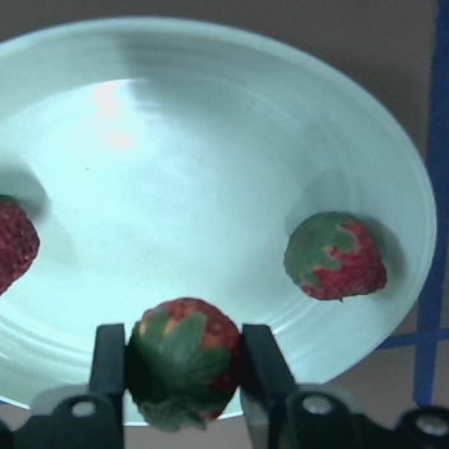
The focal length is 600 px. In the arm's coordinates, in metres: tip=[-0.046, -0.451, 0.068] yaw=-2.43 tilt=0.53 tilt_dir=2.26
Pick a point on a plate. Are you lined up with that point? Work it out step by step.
Plate: at (164, 148)
Where the gripper would land: (185, 356)
Offset right in the picture: about -0.004 m
Offset up in the picture: about 0.021 m
Picture right, in the arm's axes = (cos(yaw), sin(yaw)) = (cos(-2.43), sin(-2.43)) = (-0.757, -0.653)
Picture up, in the arm's axes = (-sin(yaw), cos(yaw)) = (0.653, -0.757)
Move = offset right * picture right + offset up * picture up = -0.004 * (-0.757, -0.653) + 0.021 * (0.653, -0.757) = (0.017, -0.013) m
Target = tip + move = (-0.046, -0.451) + (0.017, -0.013) = (-0.029, -0.464) m
Length of the move = sqrt(0.017^2 + (-0.013)^2) = 0.021 m
Lined up (within 0.02 m)? 0.021 >= 0.02, so no
